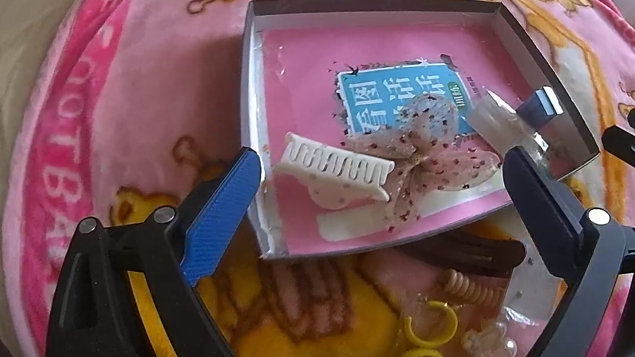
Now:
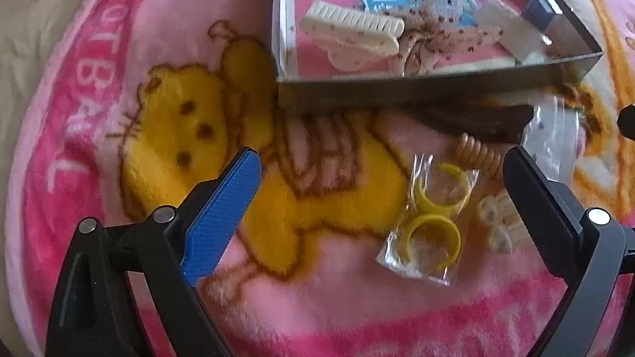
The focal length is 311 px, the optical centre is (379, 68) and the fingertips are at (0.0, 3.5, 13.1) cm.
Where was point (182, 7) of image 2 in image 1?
[141, 110]
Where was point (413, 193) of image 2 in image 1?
[403, 329]
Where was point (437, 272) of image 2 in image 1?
out of view
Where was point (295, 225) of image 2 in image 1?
out of view
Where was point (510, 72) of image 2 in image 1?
[504, 209]
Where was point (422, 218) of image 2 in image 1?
[412, 355]
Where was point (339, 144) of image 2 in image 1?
[328, 289]
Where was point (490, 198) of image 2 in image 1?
[474, 333]
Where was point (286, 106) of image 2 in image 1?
[272, 262]
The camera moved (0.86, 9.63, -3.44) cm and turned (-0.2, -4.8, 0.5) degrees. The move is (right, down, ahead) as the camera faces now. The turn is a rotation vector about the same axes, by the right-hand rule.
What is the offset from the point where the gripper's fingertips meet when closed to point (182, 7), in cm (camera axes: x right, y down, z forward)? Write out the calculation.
Same point in image 1: (141, 110)
Lens distortion: too large to triangulate
Estimated depth ≈ 25.7 cm
Right of the camera ≈ -19.4 cm
Down from the camera ≈ -6.0 cm
From the fingertips = (right, down, depth) − fingertips = (-19.4, -6.0, 25.7) − (0.0, 3.5, 13.1) = (-19.4, -9.5, 12.6) cm
Between the fingers? no
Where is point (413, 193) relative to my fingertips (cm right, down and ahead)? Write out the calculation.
Same point in image 1: (403, 329)
Lens distortion: too large to triangulate
Estimated depth ≈ 18.5 cm
Right of the camera ≈ 2.2 cm
Down from the camera ≈ 7.9 cm
From the fingertips = (right, down, depth) − fingertips = (2.2, 7.9, 18.5) − (0.0, 3.5, 13.1) = (2.2, 4.4, 5.4) cm
Between the fingers? no
